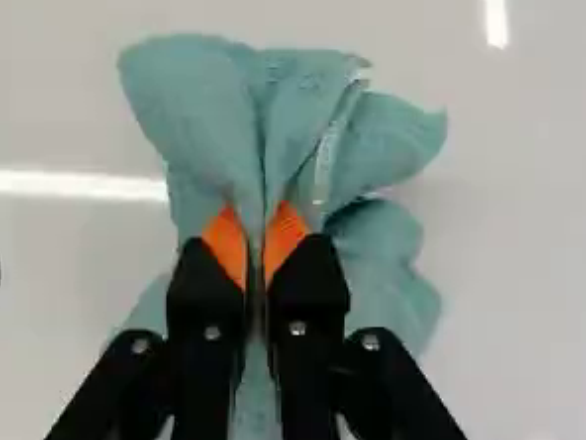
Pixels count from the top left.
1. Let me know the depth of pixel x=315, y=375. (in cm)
12.4
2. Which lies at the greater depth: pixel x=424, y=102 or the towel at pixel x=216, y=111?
pixel x=424, y=102
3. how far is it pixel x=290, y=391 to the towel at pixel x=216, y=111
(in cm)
11.7
